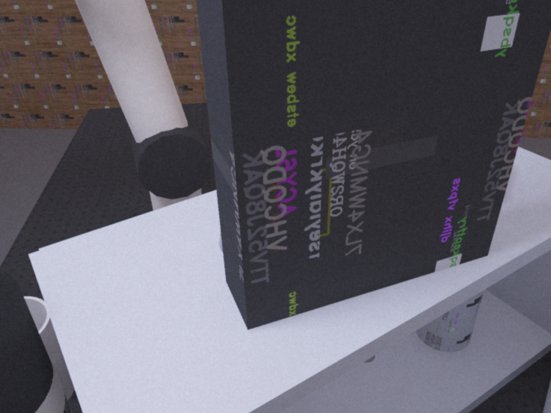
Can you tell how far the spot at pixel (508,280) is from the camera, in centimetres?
approx. 58.0 cm

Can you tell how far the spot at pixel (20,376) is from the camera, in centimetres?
approx. 31.3 cm

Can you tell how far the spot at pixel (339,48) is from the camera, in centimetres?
approx. 24.0 cm

